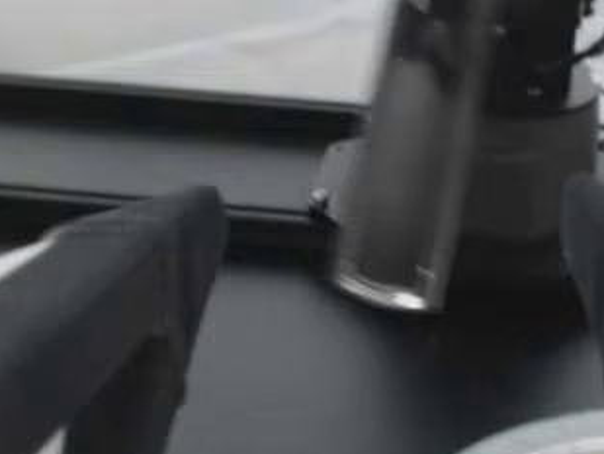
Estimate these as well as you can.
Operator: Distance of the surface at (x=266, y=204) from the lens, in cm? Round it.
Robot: I'd estimate 78 cm.
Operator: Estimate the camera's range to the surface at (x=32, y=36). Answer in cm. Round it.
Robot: That's 100 cm.
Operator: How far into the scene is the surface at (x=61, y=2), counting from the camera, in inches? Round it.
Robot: Looks like 39 in.
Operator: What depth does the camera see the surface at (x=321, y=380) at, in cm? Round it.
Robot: Somewhere near 61 cm.
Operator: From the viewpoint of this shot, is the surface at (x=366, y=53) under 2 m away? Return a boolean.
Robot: true
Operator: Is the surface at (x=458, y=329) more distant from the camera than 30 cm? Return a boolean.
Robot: true
